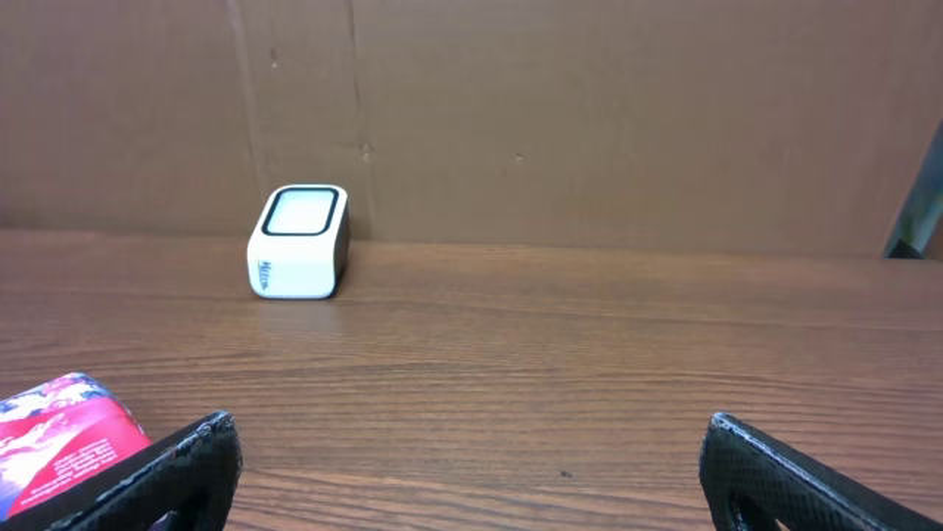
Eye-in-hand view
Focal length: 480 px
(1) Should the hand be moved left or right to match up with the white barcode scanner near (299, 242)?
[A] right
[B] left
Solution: [B]
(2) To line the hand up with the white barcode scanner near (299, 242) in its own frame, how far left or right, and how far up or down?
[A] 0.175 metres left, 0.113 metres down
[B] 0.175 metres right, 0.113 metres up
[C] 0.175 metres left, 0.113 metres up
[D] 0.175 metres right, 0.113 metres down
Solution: [A]
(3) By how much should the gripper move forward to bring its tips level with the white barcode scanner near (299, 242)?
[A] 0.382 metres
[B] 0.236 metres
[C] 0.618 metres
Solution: [A]
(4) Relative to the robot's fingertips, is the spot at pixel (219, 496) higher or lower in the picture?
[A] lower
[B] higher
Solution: [A]
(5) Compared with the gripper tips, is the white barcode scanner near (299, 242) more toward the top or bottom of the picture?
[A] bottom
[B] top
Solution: [B]
